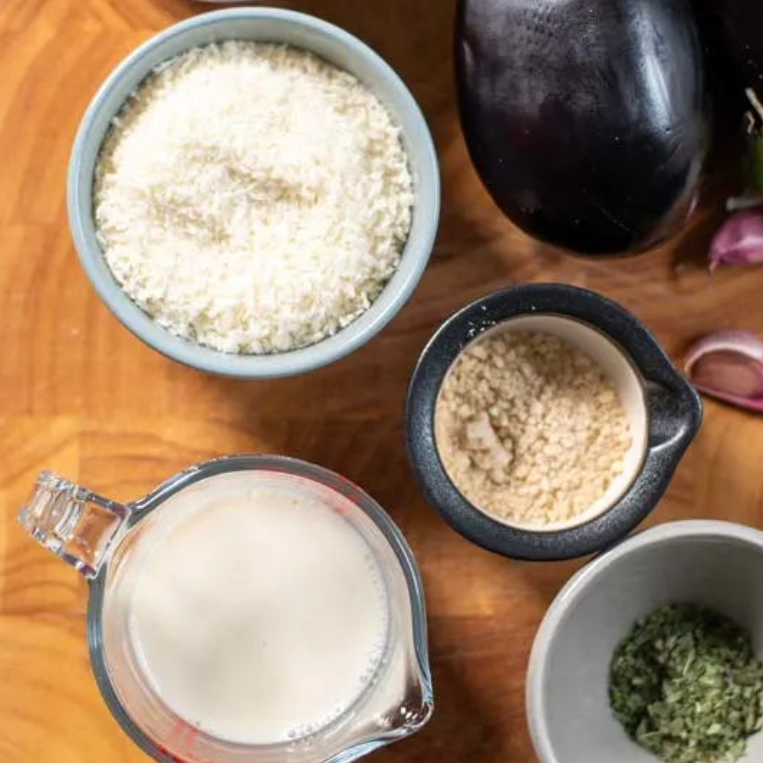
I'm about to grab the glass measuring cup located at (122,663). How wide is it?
105 millimetres

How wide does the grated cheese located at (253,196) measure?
98 millimetres

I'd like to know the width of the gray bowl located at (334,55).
116 millimetres

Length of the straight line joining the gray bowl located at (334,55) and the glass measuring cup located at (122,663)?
203 millimetres

